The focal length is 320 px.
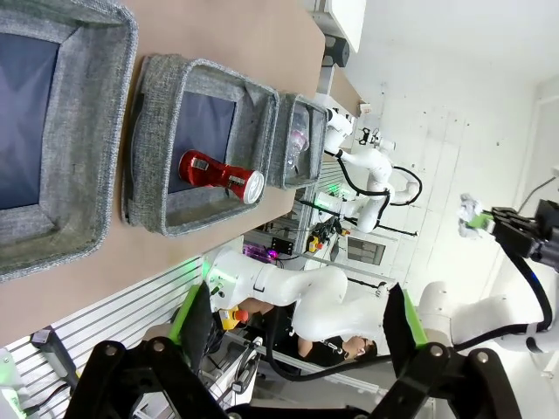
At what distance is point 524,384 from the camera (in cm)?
164.5

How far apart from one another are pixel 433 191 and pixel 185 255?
126.72 inches

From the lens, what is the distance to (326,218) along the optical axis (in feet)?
7.15

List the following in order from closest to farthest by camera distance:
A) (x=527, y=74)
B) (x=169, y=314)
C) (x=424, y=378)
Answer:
(x=424, y=378), (x=169, y=314), (x=527, y=74)

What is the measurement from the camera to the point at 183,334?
3.91 inches

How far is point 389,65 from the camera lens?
3219 mm

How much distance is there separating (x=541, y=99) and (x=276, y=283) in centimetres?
357.7

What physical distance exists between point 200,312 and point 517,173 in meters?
3.75

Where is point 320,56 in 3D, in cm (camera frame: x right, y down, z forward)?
(11.3, -49.8, 91.7)

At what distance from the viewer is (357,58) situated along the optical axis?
10.969 feet

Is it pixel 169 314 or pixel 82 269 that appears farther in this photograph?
pixel 169 314

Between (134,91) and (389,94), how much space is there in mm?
3446

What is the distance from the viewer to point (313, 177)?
3.098 feet

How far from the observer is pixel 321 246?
7.396 ft

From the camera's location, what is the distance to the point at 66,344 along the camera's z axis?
46.2cm

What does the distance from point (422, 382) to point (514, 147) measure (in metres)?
3.75

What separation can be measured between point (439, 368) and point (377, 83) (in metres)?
3.71

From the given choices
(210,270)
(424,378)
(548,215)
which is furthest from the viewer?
(210,270)

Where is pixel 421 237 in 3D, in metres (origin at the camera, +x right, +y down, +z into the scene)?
(1.521, 0.272, 3.294)

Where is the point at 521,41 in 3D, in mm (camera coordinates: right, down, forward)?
(2274, -1653, 2089)

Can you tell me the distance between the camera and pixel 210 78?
456 mm

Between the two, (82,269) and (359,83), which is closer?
(82,269)

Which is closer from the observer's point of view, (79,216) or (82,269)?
(79,216)
